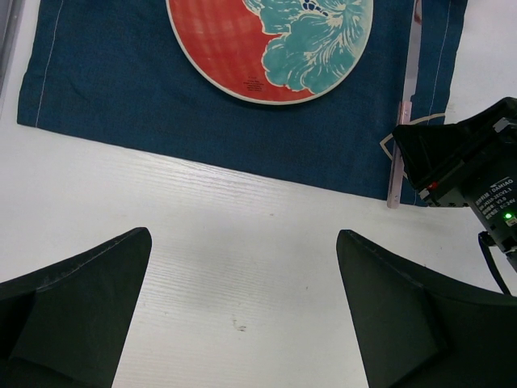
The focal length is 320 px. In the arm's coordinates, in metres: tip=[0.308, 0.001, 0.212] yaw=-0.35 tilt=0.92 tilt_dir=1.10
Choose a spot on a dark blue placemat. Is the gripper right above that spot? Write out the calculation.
Dark blue placemat: at (110, 78)
Going straight down, the gripper lands at: (222, 219)
Gap right in the image: about -0.117 m
Gap up in the image: about 0.146 m
Image right, in the arm's axes = (cos(yaw), sin(yaw)) = (cos(-0.35), sin(-0.35)) = (0.939, -0.343)
Image up, in the arm's axes = (-sin(yaw), cos(yaw)) = (0.343, 0.939)
Move = gap right * image right + gap up * image up = -0.117 * (0.939, -0.343) + 0.146 * (0.343, 0.939) = (-0.060, 0.177) m
New position = tip + move = (0.308, 0.001) + (-0.060, 0.177) = (0.248, 0.178) m
Length of the move = sqrt((-0.060)^2 + 0.177^2) = 0.187 m
Lined up (within 0.02 m)? 0.187 >= 0.02, so no
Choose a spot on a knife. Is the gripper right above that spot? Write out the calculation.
Knife: at (415, 35)
Going straight down, the gripper lands at: (222, 219)
Gap right in the image: about 0.222 m
Gap up in the image: about 0.215 m
Image right, in the arm's axes = (cos(yaw), sin(yaw)) = (cos(-0.35), sin(-0.35)) = (0.939, -0.343)
Image up, in the arm's axes = (-sin(yaw), cos(yaw)) = (0.343, 0.939)
Move = gap right * image right + gap up * image up = 0.222 * (0.939, -0.343) + 0.215 * (0.343, 0.939) = (0.282, 0.126) m
New position = tip + move = (0.308, 0.001) + (0.282, 0.126) = (0.590, 0.127) m
Length of the move = sqrt(0.282^2 + 0.126^2) = 0.309 m
Lined up (within 0.02 m)? 0.309 >= 0.02, so no
